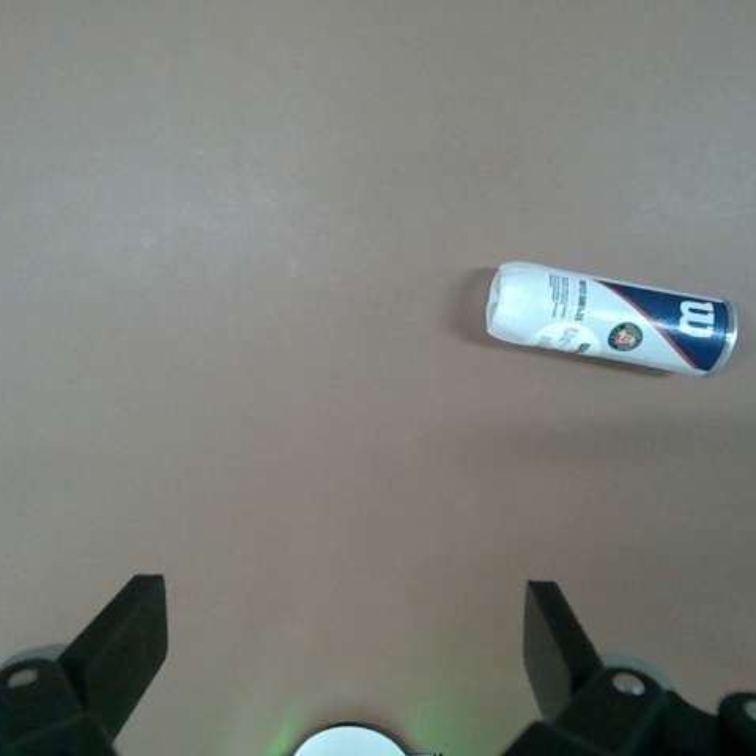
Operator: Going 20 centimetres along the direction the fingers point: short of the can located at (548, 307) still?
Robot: yes
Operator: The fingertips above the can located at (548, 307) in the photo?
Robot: no
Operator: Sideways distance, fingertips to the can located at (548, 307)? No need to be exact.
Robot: 15 centimetres right
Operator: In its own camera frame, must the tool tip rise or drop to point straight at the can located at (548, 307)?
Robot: up
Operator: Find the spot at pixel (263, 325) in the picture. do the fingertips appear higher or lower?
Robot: lower
